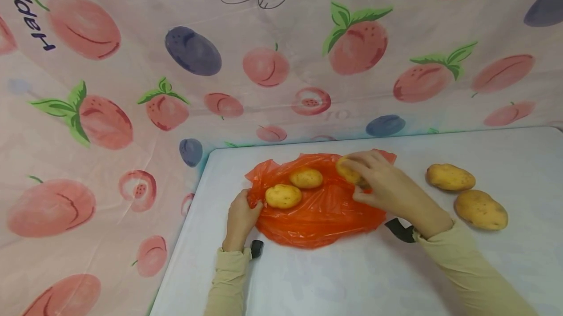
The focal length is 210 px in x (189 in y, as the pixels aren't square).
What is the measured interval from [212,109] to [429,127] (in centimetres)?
59.9

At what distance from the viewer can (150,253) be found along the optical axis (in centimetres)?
46.9

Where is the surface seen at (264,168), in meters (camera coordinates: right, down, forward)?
(-0.045, 0.031, 0.558)

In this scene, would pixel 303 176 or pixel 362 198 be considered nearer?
pixel 362 198

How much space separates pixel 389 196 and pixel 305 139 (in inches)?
15.53

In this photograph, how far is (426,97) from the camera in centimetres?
50.0

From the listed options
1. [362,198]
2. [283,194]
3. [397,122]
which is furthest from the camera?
[397,122]

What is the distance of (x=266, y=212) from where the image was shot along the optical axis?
0.536m

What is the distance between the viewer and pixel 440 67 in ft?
1.405

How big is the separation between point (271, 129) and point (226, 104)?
0.148 meters

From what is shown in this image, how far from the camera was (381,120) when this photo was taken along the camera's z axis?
57.9cm

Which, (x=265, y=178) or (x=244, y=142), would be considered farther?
(x=244, y=142)

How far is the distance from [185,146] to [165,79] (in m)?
0.222

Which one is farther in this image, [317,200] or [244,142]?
[244,142]

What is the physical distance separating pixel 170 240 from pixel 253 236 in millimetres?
214

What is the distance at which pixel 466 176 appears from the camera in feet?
1.536

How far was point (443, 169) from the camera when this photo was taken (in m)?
0.489

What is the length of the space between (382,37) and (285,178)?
386 mm

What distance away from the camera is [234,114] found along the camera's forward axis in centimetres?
58.2

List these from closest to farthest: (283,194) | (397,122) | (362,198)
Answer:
(362,198), (283,194), (397,122)

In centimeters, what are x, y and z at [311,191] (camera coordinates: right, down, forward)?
(8.0, 10.0, 57.4)

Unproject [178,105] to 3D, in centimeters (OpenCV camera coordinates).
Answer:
(-27.2, -15.4, 56.5)

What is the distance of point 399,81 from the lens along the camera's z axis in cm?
46.5
